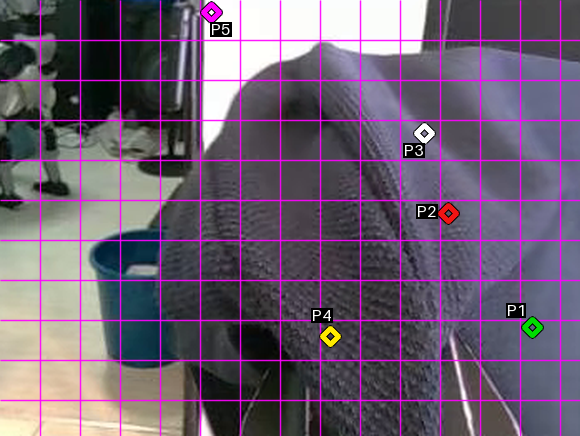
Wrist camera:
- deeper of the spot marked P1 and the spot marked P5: spot marked P5
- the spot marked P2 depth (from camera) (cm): 9.3
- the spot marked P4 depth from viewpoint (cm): 7.1
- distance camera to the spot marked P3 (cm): 10.9
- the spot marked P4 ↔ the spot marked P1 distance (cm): 6.4
